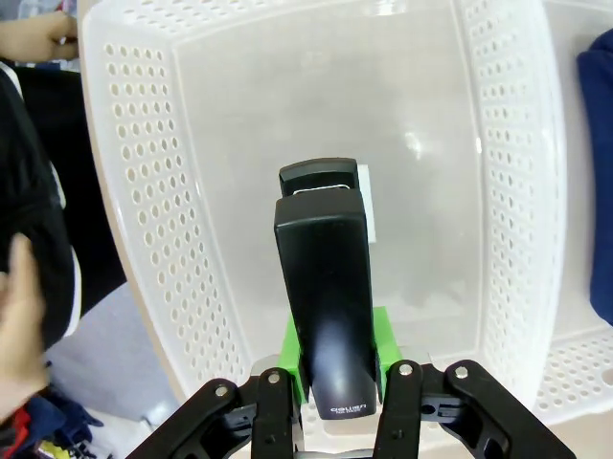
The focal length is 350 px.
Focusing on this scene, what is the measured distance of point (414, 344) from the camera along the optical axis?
244 millimetres

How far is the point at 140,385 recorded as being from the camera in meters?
1.67

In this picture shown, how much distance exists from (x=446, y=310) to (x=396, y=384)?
154mm

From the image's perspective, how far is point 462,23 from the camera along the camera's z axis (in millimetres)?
165

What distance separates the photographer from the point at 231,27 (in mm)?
188

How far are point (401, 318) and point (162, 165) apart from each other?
190 millimetres

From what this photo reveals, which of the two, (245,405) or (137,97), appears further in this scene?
(137,97)

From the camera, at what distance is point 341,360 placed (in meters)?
0.12

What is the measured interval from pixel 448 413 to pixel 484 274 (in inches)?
5.87

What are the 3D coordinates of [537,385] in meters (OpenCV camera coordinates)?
(0.136, 0.089, 0.159)

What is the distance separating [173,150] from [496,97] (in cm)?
19.3

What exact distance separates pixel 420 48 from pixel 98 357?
211.6 centimetres

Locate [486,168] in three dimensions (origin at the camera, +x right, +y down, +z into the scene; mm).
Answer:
(111, -41, 193)

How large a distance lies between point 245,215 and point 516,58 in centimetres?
18.6

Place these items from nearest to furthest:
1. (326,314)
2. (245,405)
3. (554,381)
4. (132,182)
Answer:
(245,405)
(326,314)
(132,182)
(554,381)

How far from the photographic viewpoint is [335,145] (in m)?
0.21

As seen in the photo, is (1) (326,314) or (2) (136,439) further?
(2) (136,439)

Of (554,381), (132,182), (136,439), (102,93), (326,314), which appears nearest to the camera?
(326,314)

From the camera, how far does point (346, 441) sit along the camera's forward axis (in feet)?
0.66

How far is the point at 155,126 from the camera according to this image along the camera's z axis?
0.19 metres

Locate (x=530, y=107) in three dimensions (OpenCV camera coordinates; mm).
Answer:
(101, -58, 127)

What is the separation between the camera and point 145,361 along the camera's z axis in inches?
62.54

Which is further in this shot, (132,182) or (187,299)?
(187,299)
